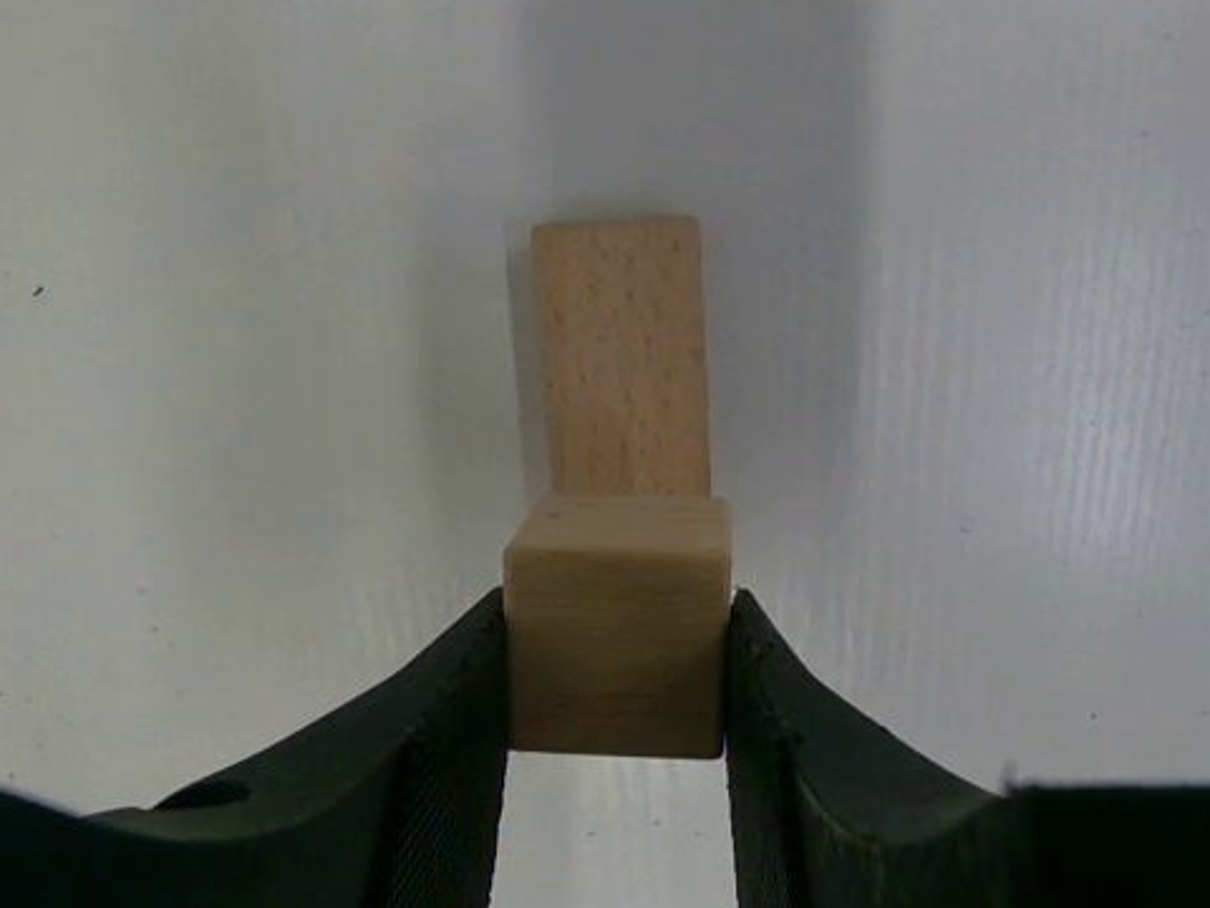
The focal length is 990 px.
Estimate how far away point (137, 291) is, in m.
0.190
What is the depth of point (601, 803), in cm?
21.9
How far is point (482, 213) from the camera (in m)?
0.186
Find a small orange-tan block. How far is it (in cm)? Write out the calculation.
Pixel: (616, 578)
Opposite edges: (506, 624), (723, 628)
Apparent size = sqrt((723 - 506)^2 + (628 - 624)^2) = 217 px
True size ≈ 2.8 cm
Distance = focal length * true size / apparent size = 990 * 2.8 / 217 = 12.8 cm
